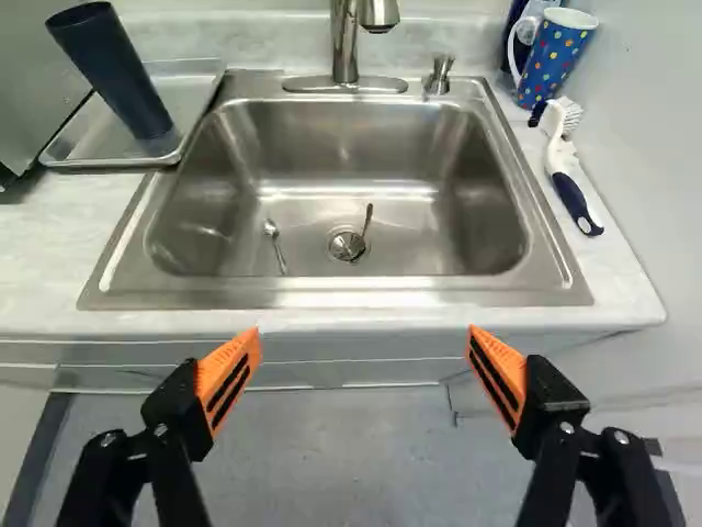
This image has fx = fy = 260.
Checking: how far is the surface at (x=623, y=43) from the surface at (x=258, y=37) (cm)? Roughly is fine. -> 64
ok so the surface at (x=258, y=37) and the surface at (x=489, y=347), which one is further away from the camera in this shot -> surface at (x=258, y=37)
From the camera's point of view, is the surface at (x=125, y=343) or the surface at (x=624, y=200) farther away? -> surface at (x=624, y=200)
What's the range from the camera to the surface at (x=623, y=43) (cm)? Roughly is fine. -> 36
Say the depth of the surface at (x=97, y=57). Report lengths in cm. Roughly is fine. -> 34
the surface at (x=120, y=395) further than 65 centimetres from cam
Return a boolean. -> True
The surface at (x=120, y=395) is how far from the surface at (x=97, y=57) (cm)? Roughly is fine. -> 113
